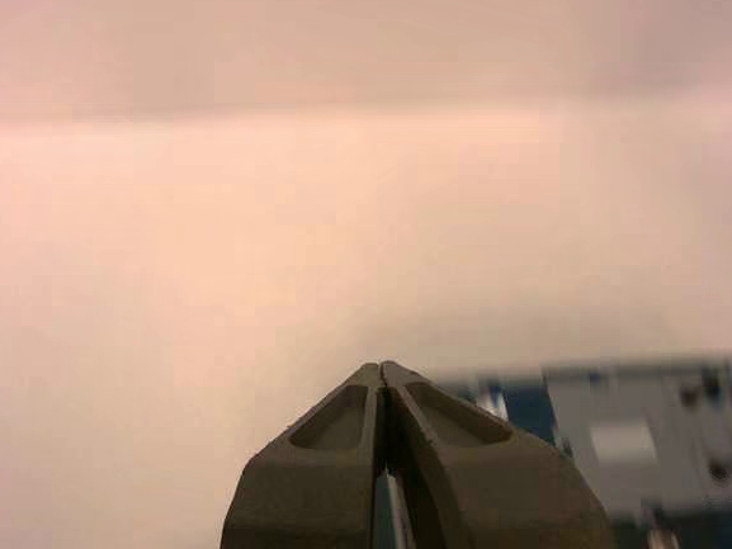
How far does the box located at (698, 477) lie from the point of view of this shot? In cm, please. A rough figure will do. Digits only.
40
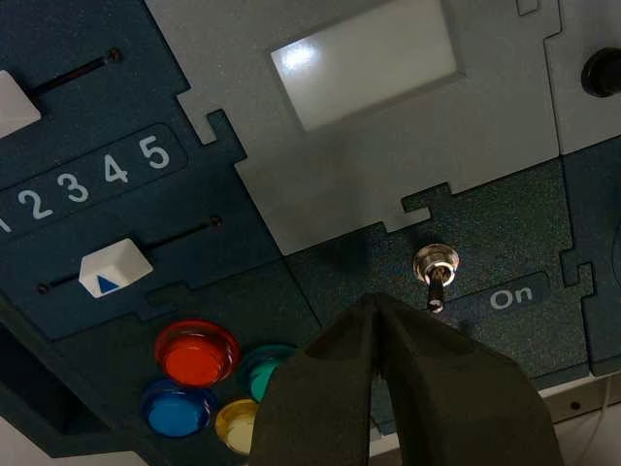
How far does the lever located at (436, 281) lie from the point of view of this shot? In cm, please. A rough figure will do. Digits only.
14
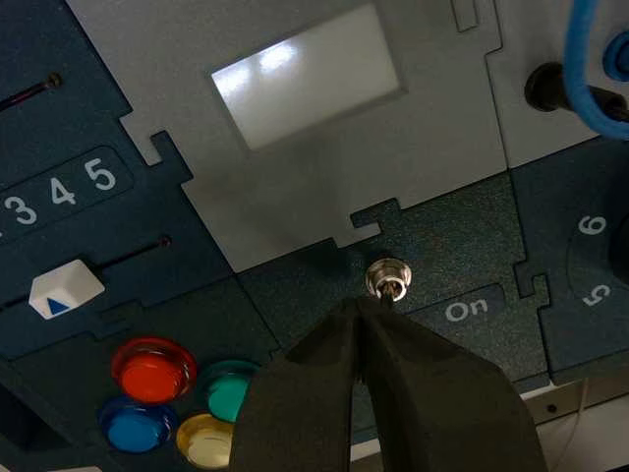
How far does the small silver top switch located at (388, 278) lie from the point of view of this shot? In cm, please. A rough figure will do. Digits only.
15
